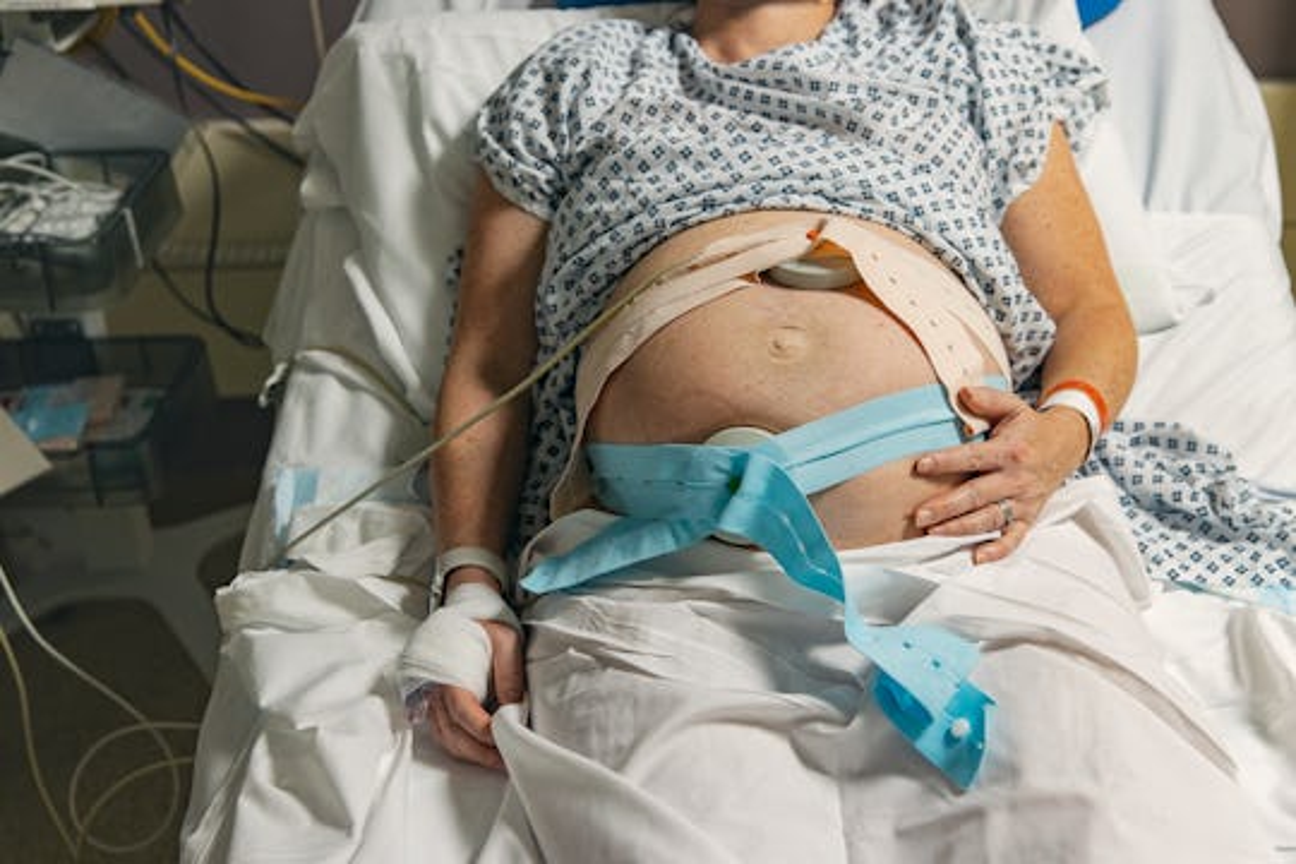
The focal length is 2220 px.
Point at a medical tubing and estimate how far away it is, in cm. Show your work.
Pixel: (510, 392)
Edge pixels: (284, 550), (750, 248)
Apparent size = sqrt((750 - 284)**2 + (550 - 248)**2) = 555 px
Actual size ~ 50.2 cm
Depth = focal length * actual size / apparent size = 2220 * 50.2 / 555 = 200.8 cm
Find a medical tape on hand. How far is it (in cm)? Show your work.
Pixel: (454, 644)
Edge pixels: (404, 699), (498, 594)
Apparent size = sqrt((498 - 404)**2 + (699 - 594)**2) = 141 px
Actual size ~ 12.1 cm
Depth = focal length * actual size / apparent size = 2220 * 12.1 / 141 = 190.5 cm
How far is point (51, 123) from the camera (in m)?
2.56
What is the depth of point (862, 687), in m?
1.79
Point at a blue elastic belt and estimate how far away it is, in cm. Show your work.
Pixel: (795, 543)
Edge pixels: (589, 447), (992, 702)
Apparent size = sqrt((992 - 589)**2 + (702 - 447)**2) = 477 px
Actual size ~ 40.5 cm
Depth = focal length * actual size / apparent size = 2220 * 40.5 / 477 = 188.5 cm
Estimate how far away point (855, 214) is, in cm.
210.1
